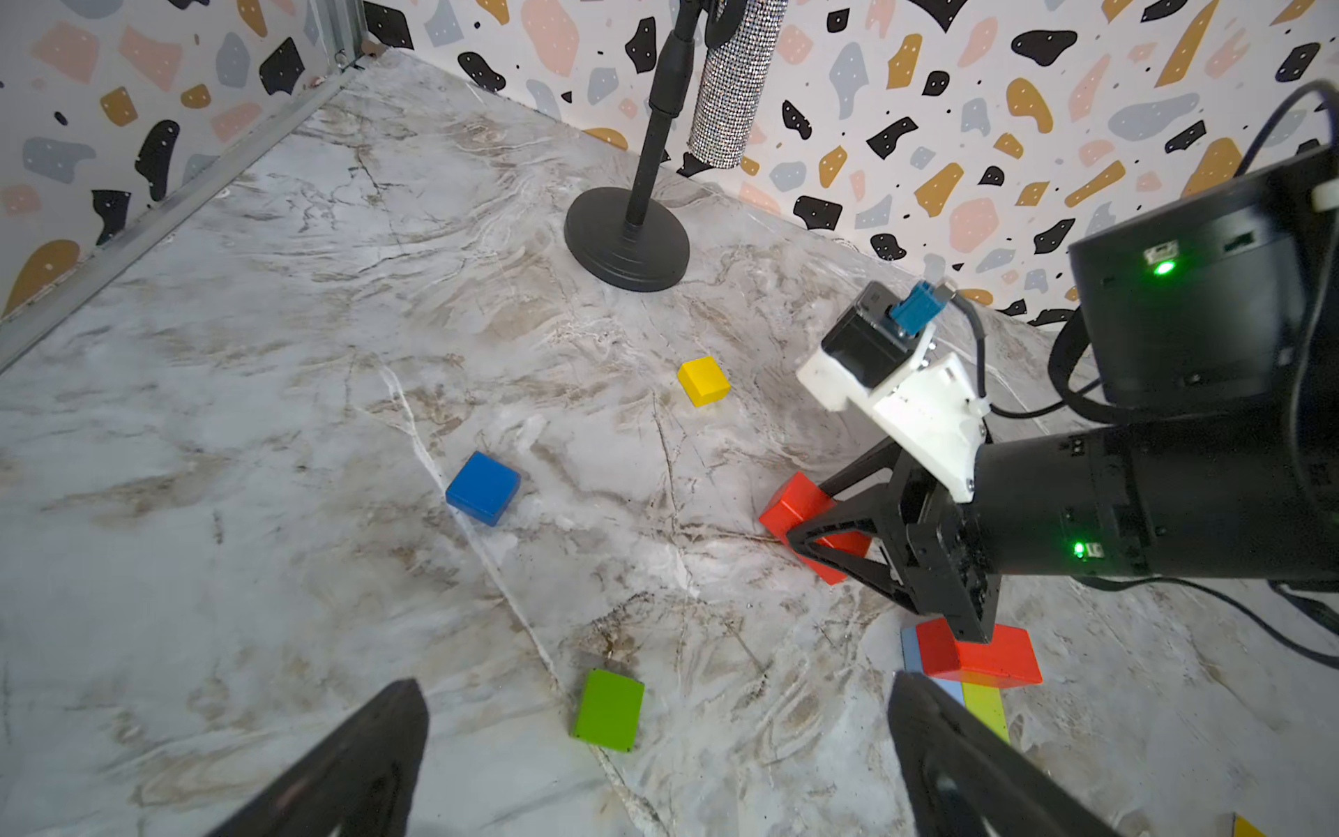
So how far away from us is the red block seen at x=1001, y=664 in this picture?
The distance between the lens and the red block seen at x=1001, y=664 is 11.0 inches.
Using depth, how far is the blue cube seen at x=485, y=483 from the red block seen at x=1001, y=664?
The red block seen at x=1001, y=664 lies at a distance from the blue cube seen at x=485, y=483 of about 12.5 inches.
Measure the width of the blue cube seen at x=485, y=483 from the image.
In reality, the blue cube seen at x=485, y=483 is 1.3 inches wide.
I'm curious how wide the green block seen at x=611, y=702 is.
The span of the green block seen at x=611, y=702 from edge to edge is 1.2 inches.
